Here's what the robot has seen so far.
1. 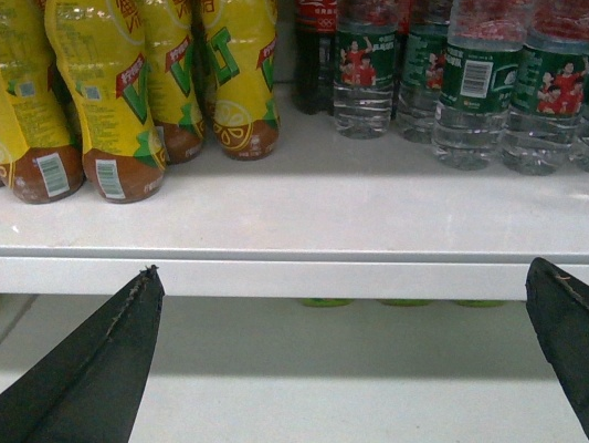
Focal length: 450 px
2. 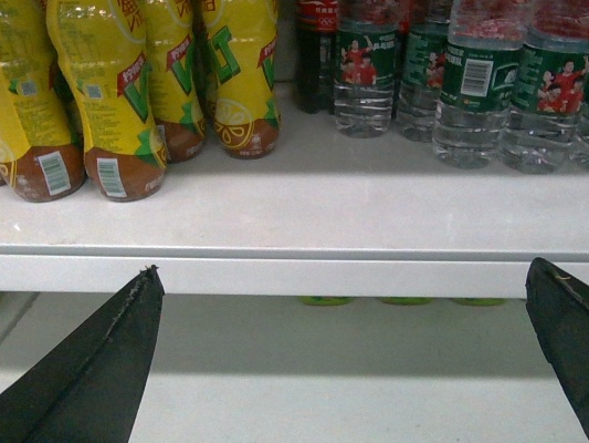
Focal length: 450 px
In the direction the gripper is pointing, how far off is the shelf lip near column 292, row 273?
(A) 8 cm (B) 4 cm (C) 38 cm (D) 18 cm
(D)
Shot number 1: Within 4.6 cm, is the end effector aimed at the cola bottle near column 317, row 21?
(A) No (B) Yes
(B)
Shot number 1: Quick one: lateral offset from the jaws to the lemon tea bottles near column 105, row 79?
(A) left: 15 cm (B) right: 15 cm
(A)
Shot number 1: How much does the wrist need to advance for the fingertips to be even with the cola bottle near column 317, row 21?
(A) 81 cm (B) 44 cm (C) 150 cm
(B)
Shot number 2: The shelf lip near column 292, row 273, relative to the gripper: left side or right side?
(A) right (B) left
(B)
